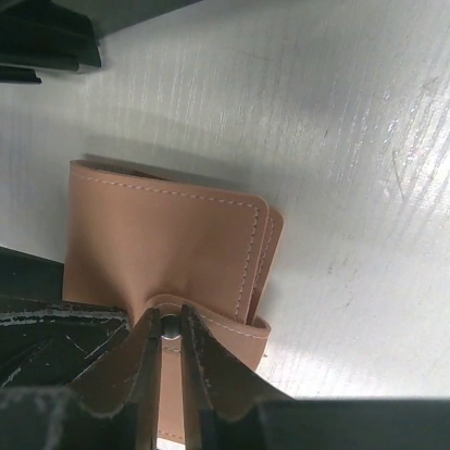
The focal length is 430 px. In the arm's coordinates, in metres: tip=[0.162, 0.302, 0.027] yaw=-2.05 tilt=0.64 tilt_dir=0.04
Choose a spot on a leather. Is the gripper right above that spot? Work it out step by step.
Leather: pixel (165, 245)
Going straight down, the gripper lands at: (171, 316)
Gap right in the image ≈ -0.003 m
Gap up in the image ≈ 0.025 m
Image right, in the arm's axes = (cos(yaw), sin(yaw)) = (cos(-2.05), sin(-2.05)) = (-0.461, -0.887)
Image up, in the arm's axes = (-sin(yaw), cos(yaw)) = (0.887, -0.461)
Move = gap right × image right + gap up × image up = -0.003 × (-0.461, -0.887) + 0.025 × (0.887, -0.461) = (0.024, -0.009) m
New position = tip + move = (0.162, 0.302) + (0.024, -0.009) = (0.186, 0.293) m
Distance to move = √(0.024² + (-0.009)²) = 0.026 m
Lined up (within 0.02 m)? 0.026 ≥ 0.02, so no
